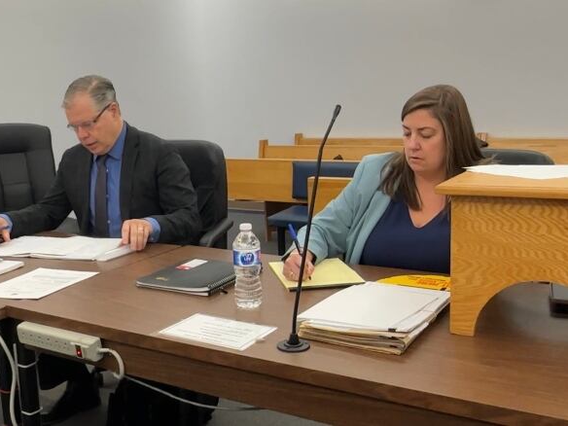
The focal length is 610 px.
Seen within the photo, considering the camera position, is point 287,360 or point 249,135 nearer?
point 287,360

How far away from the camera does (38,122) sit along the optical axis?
394 centimetres

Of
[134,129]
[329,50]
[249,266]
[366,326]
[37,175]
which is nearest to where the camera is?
[366,326]

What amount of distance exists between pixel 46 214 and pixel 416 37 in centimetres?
391

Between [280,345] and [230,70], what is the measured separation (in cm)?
506

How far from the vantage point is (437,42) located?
5.20m

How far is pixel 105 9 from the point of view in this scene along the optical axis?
14.6 feet

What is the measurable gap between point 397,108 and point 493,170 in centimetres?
428

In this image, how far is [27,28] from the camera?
3.82 meters

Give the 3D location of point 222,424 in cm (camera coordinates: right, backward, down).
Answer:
(-22, -219, 76)

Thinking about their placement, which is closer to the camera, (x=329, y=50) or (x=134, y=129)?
(x=134, y=129)

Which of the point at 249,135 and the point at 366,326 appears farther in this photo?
the point at 249,135

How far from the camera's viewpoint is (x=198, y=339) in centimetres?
114

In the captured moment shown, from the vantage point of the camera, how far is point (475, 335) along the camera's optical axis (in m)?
1.13

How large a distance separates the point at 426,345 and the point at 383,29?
15.4ft

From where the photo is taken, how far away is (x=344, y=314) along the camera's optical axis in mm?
1178

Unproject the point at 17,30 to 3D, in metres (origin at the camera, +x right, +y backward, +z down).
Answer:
(-1.66, -3.76, -1.14)

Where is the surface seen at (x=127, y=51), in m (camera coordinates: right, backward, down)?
(-1.21, -4.70, -1.25)

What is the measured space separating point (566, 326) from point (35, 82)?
361 cm

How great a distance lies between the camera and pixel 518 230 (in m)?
1.06

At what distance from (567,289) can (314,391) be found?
644 mm

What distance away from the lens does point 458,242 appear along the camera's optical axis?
1101mm

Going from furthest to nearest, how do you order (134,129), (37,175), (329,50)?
(329,50) > (37,175) > (134,129)
